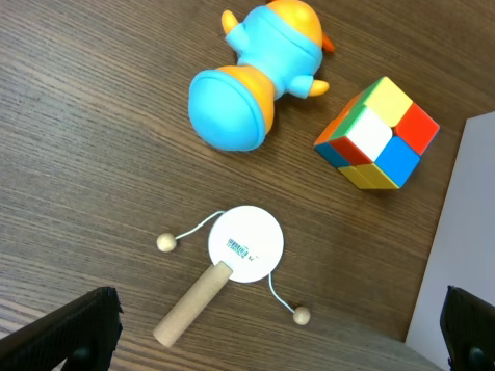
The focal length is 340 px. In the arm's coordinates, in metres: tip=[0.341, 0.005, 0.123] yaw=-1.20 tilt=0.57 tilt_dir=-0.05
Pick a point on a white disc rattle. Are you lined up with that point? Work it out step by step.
White disc rattle: at (245, 239)
Going straight down, the gripper lands at: (230, 248)
Gap right in the picture ≈ 0.011 m
Gap up in the picture ≈ 0.005 m
Picture right, in the arm's axes = (cos(yaw), sin(yaw)) = (cos(-1.20), sin(-1.20)) = (0.362, -0.932)
Picture up, in the arm's axes = (-sin(yaw), cos(yaw)) = (0.932, 0.362)
Move = gap right × picture right + gap up × picture up = 0.011 × (0.362, -0.932) + 0.005 × (0.932, 0.362) = (0.009, -0.008) m
Goal = tip + move = (0.341, 0.005) + (0.009, -0.008) = (0.350, -0.003) m
Distance to move = √(0.009² + (-0.008)²) = 0.012 m
Lined up (within 0.02 m)? 0.012 < 0.02, so yes
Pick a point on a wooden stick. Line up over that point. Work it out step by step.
Wooden stick: at (213, 279)
Going straight down, the gripper lands at: (230, 248)
Gap right in the picture ≈ -0.010 m
Gap up in the picture ≈ -0.018 m
Picture right, in the arm's axes = (cos(yaw), sin(yaw)) = (cos(-1.20), sin(-1.20)) = (0.362, -0.932)
Picture up, in the arm's axes = (-sin(yaw), cos(yaw)) = (0.932, 0.362)
Move = gap right × picture right + gap up × picture up = -0.010 × (0.362, -0.932) + (-0.018) × (0.932, 0.362) = (-0.020, 0.003) m
Goal = tip + move = (0.341, 0.005) + (-0.020, 0.003) = (0.321, 0.008) m
Distance to move = √((-0.020)² + 0.003²) = 0.02022 m
Lined up before moving (within 0.02 m)? 0.02022 ≥ 0.02, so no
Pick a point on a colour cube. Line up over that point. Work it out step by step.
Colour cube: at (372, 142)
Going straight down, the gripper lands at: (230, 248)
Gap right in the picture ≈ 0.079 m
Gap up in the picture ≈ 0.066 m
Picture right, in the arm's axes = (cos(yaw), sin(yaw)) = (cos(-1.20), sin(-1.20)) = (0.362, -0.932)
Picture up, in the arm's axes = (-sin(yaw), cos(yaw)) = (0.932, 0.362)
Move = gap right × picture right + gap up × picture up = 0.079 × (0.362, -0.932) + 0.066 × (0.932, 0.362) = (0.090, -0.050) m
Goal = tip + move = (0.341, 0.005) + (0.090, -0.050) = (0.431, -0.045) m
Distance to move = √(0.090² + (-0.050)²) = 0.103 m
Lined up before moving (within 0.02 m)? 0.103 ≥ 0.02, so no
